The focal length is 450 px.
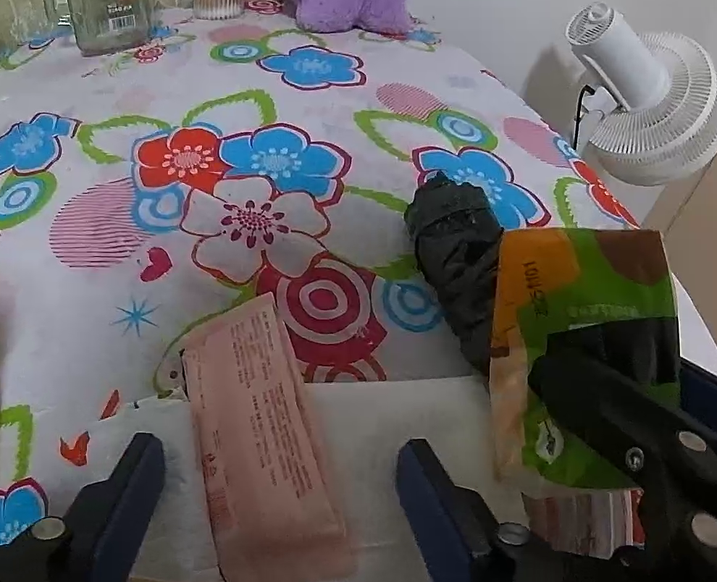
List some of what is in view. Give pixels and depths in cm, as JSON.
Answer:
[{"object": "pink packet", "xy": [264, 452], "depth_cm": 11.4}, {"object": "black roll", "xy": [461, 256], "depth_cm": 17.0}, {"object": "flowered tablecloth", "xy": [156, 227], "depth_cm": 18.5}]

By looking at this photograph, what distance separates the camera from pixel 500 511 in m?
0.118

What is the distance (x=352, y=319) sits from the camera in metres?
0.171

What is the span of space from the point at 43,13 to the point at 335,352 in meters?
0.525

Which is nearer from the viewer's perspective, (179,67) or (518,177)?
(518,177)

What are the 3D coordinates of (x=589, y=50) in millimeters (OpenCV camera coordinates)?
(327, -325, 482)

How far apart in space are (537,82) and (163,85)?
2.136 feet

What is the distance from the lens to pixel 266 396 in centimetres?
12.4

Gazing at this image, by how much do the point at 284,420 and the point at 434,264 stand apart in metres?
0.090

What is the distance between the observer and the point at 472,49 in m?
0.602

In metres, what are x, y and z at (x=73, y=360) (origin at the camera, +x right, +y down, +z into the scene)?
(-0.105, 0.025, 0.139)

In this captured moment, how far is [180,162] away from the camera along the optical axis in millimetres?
218

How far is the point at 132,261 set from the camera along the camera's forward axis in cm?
17.2

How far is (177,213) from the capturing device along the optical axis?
7.59 inches

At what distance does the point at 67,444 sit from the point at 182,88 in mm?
251

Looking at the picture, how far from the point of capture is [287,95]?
27.7 cm

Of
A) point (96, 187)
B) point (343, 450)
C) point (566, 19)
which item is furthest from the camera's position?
point (566, 19)

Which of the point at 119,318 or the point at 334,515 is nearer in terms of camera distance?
the point at 334,515
